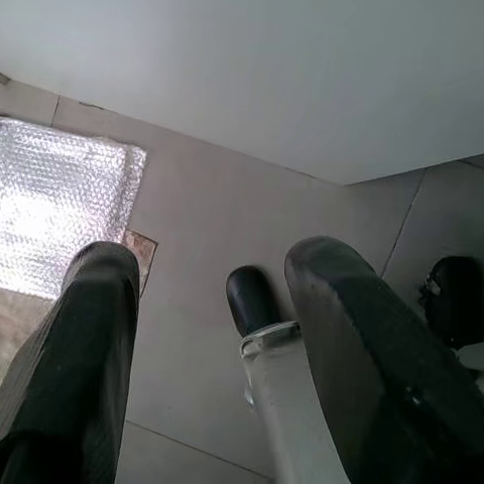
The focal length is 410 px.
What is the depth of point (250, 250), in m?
0.665
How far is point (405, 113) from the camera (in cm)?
25.4
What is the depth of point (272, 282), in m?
0.666
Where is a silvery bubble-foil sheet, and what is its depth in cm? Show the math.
Location: (35, 192)
Endpoints: (18, 290), (55, 130)
Span in the image = √((55 - 18)² + (290 - 130)²) = 164 px
Actual span ≈ 28.4 cm
Depth = focal length · actual span / span in the image = 410 · 28.4 / 164 = 71.0 cm
